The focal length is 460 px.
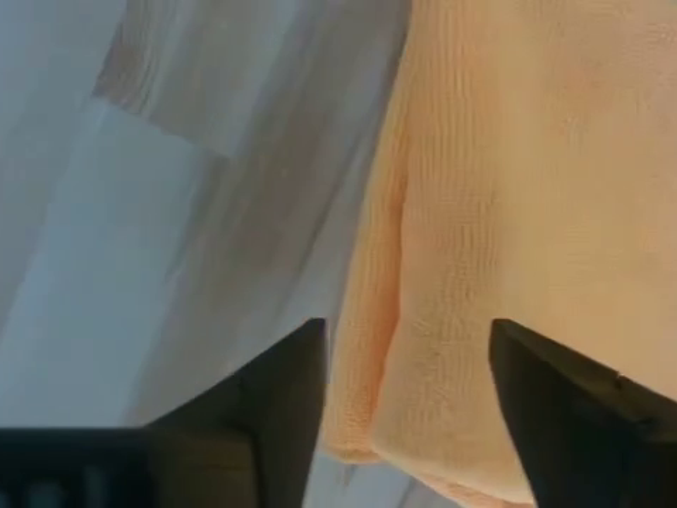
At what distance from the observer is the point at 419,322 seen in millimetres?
141

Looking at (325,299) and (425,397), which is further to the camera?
(325,299)

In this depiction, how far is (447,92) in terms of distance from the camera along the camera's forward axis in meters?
0.14

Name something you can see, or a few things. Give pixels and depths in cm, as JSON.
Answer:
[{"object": "orange towels", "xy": [590, 198], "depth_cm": 15.4}]

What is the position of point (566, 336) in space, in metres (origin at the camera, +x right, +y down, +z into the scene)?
(0.083, 0.030, 0.161)

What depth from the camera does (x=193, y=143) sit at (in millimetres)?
146

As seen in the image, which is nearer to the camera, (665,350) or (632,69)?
(632,69)

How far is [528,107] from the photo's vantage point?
0.14m

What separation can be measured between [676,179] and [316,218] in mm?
129

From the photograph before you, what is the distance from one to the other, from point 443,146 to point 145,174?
92mm

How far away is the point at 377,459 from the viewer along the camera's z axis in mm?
152

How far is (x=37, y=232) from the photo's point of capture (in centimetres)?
14.7

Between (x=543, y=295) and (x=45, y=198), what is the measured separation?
0.16 meters

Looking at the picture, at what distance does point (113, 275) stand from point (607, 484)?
0.476 ft

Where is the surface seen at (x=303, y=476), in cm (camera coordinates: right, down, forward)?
(-0.6, 4.1, 8.4)

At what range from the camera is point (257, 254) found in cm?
15.6

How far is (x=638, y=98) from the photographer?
0.15 m

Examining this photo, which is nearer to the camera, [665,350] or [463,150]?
[463,150]
